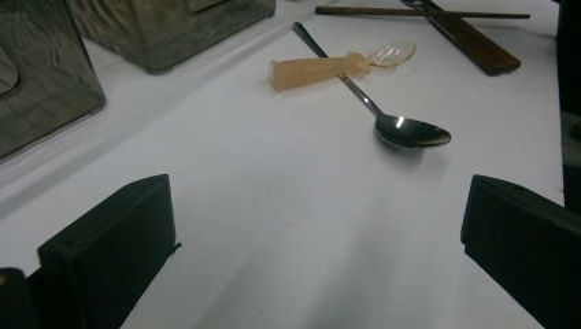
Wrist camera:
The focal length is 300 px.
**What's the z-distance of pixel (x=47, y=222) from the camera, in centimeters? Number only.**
13.1

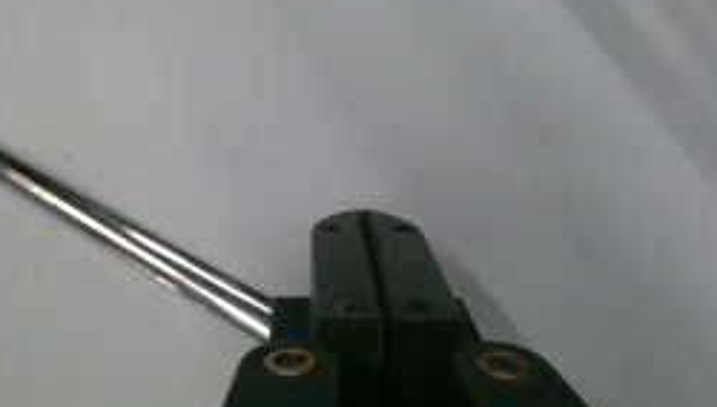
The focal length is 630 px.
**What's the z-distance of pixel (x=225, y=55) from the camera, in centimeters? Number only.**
12.5

